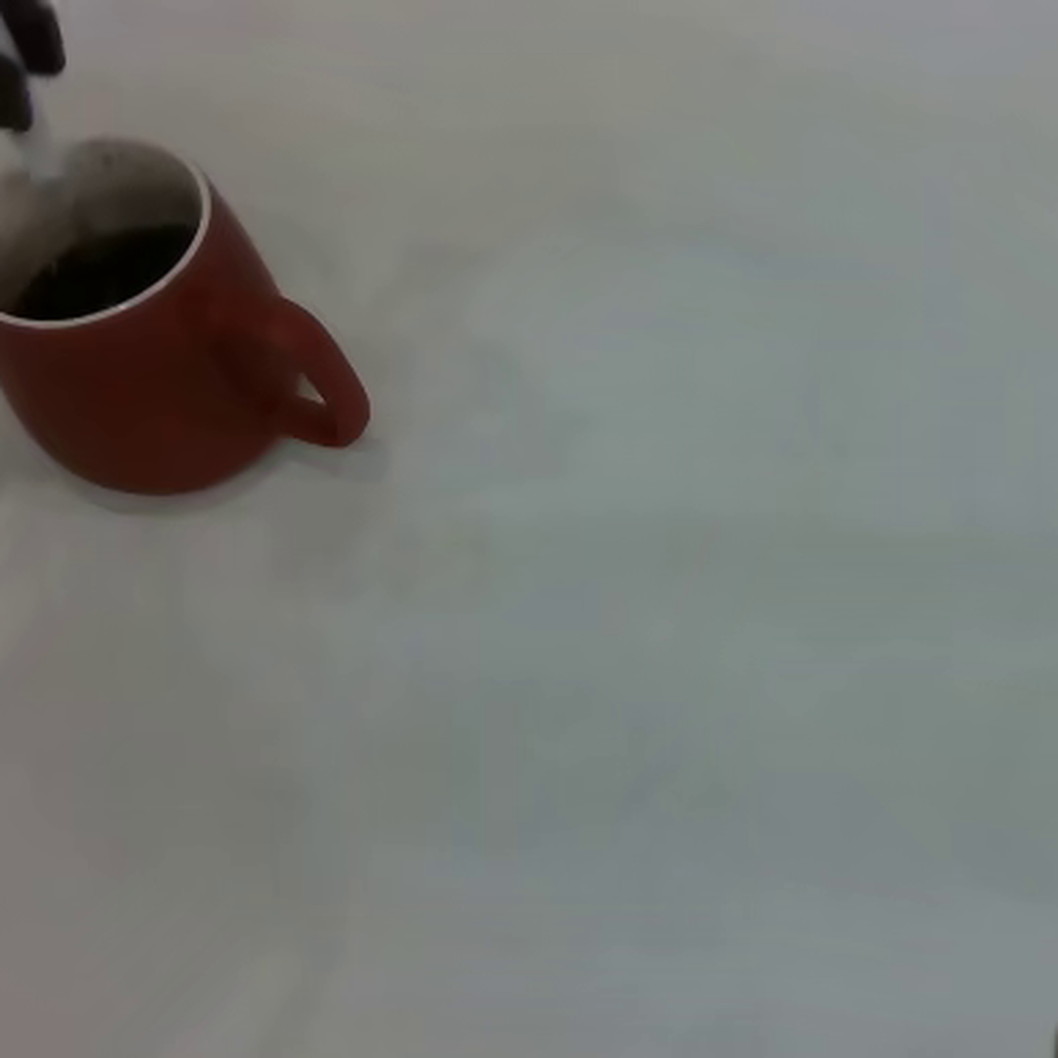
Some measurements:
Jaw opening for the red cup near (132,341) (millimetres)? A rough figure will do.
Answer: 99mm
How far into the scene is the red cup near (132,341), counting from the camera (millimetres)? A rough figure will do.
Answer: 511mm
